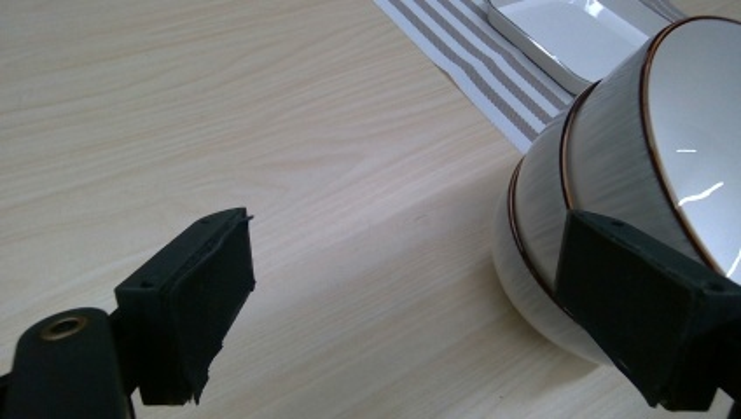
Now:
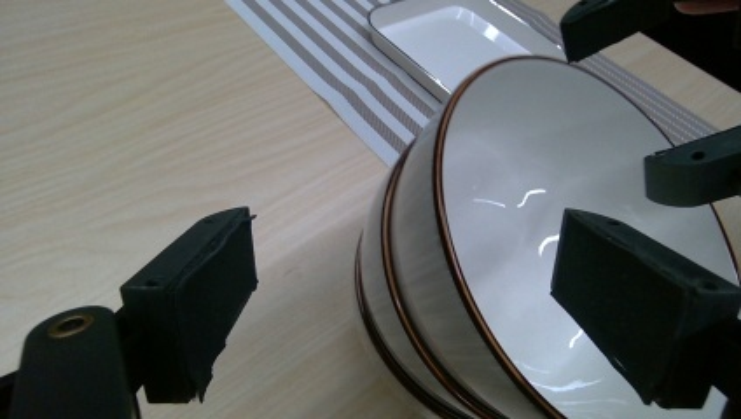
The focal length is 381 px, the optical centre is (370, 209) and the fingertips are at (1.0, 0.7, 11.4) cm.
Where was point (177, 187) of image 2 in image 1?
[320, 138]
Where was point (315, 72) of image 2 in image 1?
[436, 47]
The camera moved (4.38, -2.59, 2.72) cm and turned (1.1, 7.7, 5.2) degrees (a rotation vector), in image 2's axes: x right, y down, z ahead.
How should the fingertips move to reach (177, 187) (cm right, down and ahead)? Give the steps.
Same point in image 1: (320, 138)
Lens distortion: small
With the camera's turn undone = (320, 138) rotated by (-1.1, -7.7, -5.2) degrees = (261, 151)
Disparity in x = 261 - 177 = 84 px
Pixels from centre = 261 - 370 = -109 px
Depth = (focal length · move right - pixels from centre · move ahead) / disparity = (381 · 4.38 - (-109) · 2.72) / 84 = (1668.78 - (-296.48)) / 84 = 1965.26 / 84 = 23.4 cm
Right of the camera = (x - centre x) · depth / focal length = (177 - 370) · 23.4 / 381 = -11.9 cm
Down from the camera = (y - centre y) · depth / focal length = (187 - 209) · 23.4 / 381 = -1.4 cm
From the fingertips = (right, down, depth) - fingertips = (-11.9, -1.4, 23.4) - (1.0, 0.7, 11.4) = (-12.9, -2.1, 12.0) cm
Between the fingers? no
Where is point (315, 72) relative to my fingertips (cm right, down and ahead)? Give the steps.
Same point in image 1: (436, 47)
Lens distortion: small
With the camera's turn undone = (436, 47) rotated by (-1.1, -7.7, -5.2) degrees = (370, 54)
Disparity in x = 370 - 315 = 55 px
Pixels from centre = 370 - 370 = 0 px
Depth = (focal length · move right - pixels from centre · move ahead) / disparity = (381 · 4.38 - 0 · 2.72) / 55 = (1668.78 - 0) / 55 = 1668.78 / 55 = 30.3 cm
Right of the camera = (x - centre x) · depth / focal length = (315 - 370) · 30.3 / 381 = -4.4 cm
Down from the camera = (y - centre y) · depth / focal length = (72 - 209) · 30.3 / 381 = -10.9 cm
From the fingertips = (right, down, depth) - fingertips = (-4.4, -10.9, 30.3) - (1.0, 0.7, 11.4) = (-5.4, -11.6, 18.9) cm
Between the fingers? no
